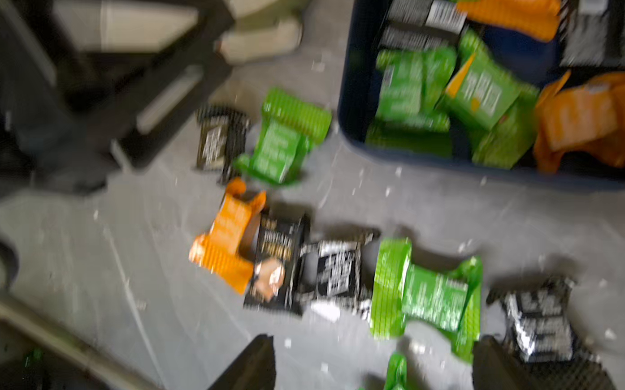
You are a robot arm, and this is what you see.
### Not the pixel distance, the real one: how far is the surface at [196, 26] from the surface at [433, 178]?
177 mm

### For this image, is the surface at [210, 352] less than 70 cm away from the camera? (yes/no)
yes

